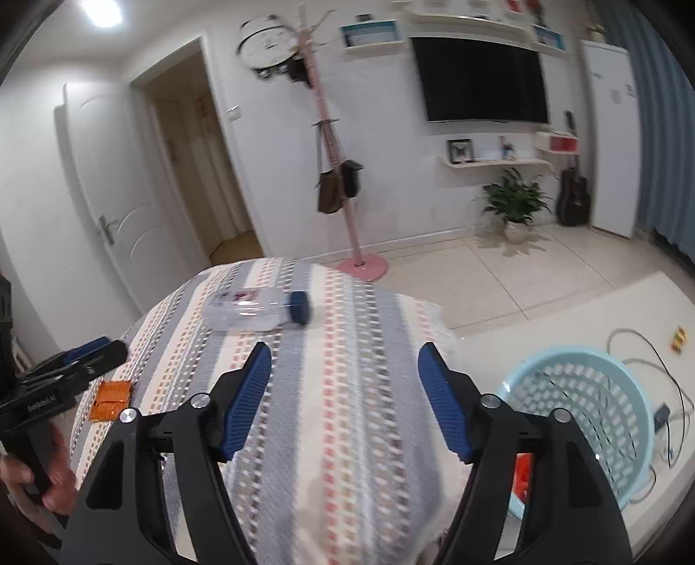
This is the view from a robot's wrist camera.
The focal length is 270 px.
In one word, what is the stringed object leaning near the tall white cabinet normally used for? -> Music
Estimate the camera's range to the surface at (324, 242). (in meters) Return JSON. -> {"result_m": 1.95}
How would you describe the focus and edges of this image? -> The image is slightly soft, with wide-angle distortion and dark, rounded corners.
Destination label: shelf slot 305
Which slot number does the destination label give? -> The label gives slot number 305.
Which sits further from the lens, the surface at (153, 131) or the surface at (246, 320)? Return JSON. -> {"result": "surface at (153, 131)"}
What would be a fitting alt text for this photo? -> A gripper camera's view of a home interior, with a striped cloth in front and a wall-mounted screen in the background.
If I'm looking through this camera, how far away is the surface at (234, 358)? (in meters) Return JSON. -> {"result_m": 0.31}
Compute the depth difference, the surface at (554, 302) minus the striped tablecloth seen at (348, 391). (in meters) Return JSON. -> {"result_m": 0.90}
